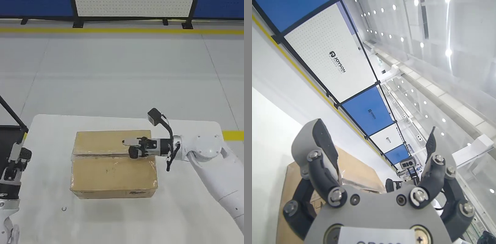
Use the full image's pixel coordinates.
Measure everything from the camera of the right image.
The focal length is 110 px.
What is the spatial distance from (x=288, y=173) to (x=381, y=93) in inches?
101.51

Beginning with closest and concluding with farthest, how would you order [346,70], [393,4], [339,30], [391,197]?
[391,197] < [339,30] < [346,70] < [393,4]

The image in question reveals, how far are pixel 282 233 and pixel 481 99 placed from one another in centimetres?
638.8

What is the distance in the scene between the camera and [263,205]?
0.778 feet

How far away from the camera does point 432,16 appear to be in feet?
13.535

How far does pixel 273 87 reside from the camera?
3.995 ft

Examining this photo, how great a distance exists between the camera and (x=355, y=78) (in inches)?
91.35

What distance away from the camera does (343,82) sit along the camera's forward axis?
90.79 inches

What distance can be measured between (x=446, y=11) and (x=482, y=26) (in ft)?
4.775

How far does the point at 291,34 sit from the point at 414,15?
5.686 metres

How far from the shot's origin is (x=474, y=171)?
5419 mm

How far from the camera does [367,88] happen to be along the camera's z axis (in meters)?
2.536

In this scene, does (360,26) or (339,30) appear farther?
(360,26)

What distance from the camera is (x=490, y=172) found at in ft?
14.741

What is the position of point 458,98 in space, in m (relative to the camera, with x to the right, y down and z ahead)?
(4.221, -1.190, 5.239)

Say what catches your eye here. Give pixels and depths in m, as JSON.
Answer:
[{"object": "box", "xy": [359, 171], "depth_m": 0.385}]

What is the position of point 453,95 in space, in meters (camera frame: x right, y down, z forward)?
(4.111, -1.341, 5.409)

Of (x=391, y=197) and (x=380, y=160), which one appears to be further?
(x=380, y=160)
